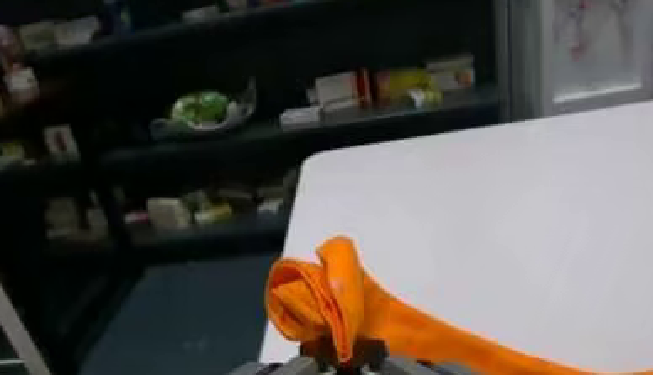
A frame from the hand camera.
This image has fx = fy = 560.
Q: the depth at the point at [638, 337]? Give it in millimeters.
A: 333 mm
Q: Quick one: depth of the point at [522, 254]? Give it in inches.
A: 16.9 in
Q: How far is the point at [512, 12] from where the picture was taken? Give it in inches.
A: 66.8 in
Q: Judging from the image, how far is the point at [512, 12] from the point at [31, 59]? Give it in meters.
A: 1.489 m
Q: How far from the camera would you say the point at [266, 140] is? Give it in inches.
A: 70.5 in
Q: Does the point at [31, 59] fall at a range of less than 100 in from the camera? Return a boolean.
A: True
